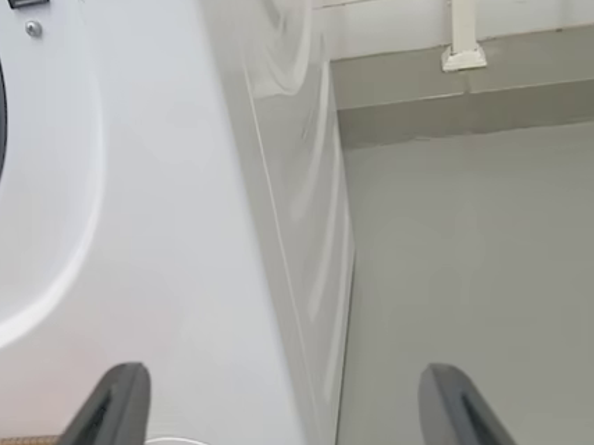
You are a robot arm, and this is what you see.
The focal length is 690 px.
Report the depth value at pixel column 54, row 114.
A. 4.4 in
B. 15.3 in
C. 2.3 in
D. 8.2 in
B. 15.3 in
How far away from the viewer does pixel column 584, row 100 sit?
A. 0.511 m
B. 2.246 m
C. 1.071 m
C. 1.071 m
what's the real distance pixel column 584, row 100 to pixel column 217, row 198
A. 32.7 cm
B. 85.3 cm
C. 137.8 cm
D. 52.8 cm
B. 85.3 cm
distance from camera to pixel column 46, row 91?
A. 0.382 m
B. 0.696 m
A. 0.382 m
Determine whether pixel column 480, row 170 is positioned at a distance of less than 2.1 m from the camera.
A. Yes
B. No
A. Yes
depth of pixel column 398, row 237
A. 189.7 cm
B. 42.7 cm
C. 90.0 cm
C. 90.0 cm
